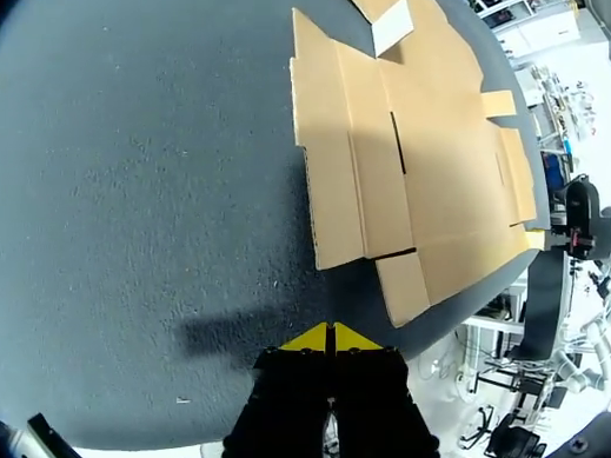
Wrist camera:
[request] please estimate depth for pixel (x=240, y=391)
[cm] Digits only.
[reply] 9.4
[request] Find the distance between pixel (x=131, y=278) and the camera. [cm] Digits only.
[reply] 8.0
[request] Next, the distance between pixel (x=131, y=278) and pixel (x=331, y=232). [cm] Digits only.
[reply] 8.9
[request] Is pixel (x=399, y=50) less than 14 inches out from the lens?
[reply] yep
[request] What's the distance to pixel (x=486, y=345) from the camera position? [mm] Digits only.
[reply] 1201
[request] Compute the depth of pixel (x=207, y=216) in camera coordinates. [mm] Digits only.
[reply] 96
